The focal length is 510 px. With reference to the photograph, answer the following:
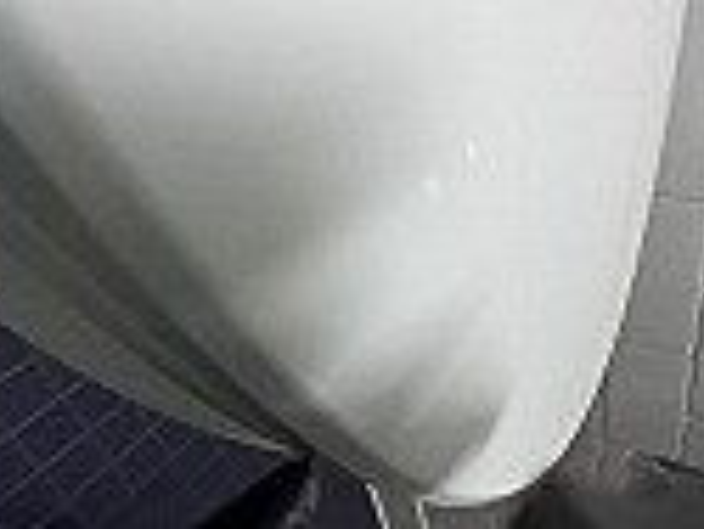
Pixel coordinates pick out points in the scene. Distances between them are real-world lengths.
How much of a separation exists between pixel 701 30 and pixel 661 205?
128mm

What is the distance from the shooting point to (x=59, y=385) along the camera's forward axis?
0.507 metres

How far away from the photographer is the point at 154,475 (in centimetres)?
59.9

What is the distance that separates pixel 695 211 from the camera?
376 mm

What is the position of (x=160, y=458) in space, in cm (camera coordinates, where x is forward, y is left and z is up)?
(60.1, 22.5, -23.0)

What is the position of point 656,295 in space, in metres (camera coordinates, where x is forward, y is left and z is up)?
(0.429, -0.269, -0.027)

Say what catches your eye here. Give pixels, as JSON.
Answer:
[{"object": "glossy white lid", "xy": [340, 211]}]

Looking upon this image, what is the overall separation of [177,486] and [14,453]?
0.199 m

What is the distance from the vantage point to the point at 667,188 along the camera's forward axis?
38.1cm

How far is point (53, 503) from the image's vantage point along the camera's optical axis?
0.514 m

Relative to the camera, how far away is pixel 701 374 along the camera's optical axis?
43.9 cm

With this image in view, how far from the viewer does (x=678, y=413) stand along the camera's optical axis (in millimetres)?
473

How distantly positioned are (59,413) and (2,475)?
0.067m

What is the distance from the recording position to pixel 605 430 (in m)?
0.539
